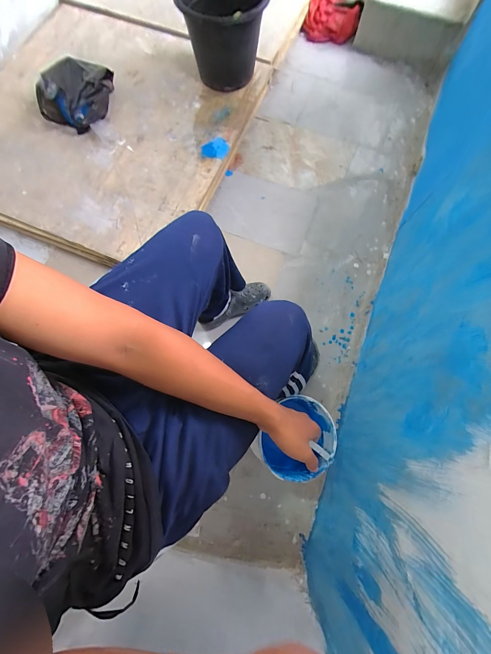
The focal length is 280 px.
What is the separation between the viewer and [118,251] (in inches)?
39.33

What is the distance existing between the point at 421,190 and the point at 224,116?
2.633 ft

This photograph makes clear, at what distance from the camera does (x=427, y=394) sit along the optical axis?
1.796 feet

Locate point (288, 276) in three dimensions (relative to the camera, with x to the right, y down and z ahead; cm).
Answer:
(16.1, -18.9, 104.7)

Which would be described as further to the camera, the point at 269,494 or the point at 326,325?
the point at 326,325

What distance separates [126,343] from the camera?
34.2cm

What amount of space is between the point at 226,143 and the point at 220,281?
736 mm

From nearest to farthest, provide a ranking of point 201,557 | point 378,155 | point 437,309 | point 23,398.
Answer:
1. point 23,398
2. point 437,309
3. point 201,557
4. point 378,155

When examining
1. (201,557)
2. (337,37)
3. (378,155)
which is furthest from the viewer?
(337,37)

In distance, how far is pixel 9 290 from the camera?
10.20 inches

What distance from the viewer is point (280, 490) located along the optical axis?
0.877 metres

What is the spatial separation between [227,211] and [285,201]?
0.237 metres

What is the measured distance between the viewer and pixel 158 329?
0.363 m

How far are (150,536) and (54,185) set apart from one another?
48.55 inches

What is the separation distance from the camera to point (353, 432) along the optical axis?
2.592 ft

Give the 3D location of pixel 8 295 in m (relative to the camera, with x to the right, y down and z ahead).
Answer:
(-0.218, -0.029, 0.259)

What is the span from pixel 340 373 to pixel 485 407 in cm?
57.4

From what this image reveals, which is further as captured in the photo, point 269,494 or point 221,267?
point 269,494

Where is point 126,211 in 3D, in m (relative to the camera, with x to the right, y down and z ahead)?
(-0.439, -0.426, 1.038)

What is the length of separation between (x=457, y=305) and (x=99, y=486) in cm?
66.7

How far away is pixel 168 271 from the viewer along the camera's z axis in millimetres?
481

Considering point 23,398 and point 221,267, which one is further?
point 221,267

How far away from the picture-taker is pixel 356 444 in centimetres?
73.7
